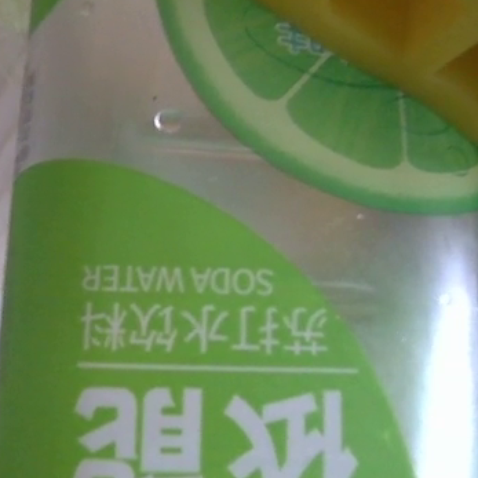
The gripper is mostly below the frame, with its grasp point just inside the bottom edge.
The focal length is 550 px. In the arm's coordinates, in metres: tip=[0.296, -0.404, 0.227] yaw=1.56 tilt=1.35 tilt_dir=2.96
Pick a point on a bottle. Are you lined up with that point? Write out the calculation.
Bottle: pixel (244, 390)
Going straight down, the gripper lands at: (230, 464)
Offset right in the image ~ -0.024 m (measured parallel to the ground, though from here the point appears right of the landing spot)
Offset up in the image ~ -0.013 m (measured parallel to the ground, though from here the point appears above the landing spot)
Image right, in the arm's axes = (cos(yaw), sin(yaw)) = (cos(1.56), sin(1.56)) = (0.011, 1.000)
Image up, in the arm's axes = (-sin(yaw), cos(yaw)) = (-1.000, 0.011)
Move = offset right * image right + offset up * image up = -0.024 * (0.011, 1.000) + (-0.013) * (-1.000, 0.011) = (0.013, -0.024) m
New position = tip + move = (0.296, -0.404) + (0.013, -0.024) = (0.309, -0.428) m
Length of the move = sqrt(0.013**2 + (-0.024)**2) = 0.027 m
Lined up (within 0.02 m)? 0.027 >= 0.02, so no
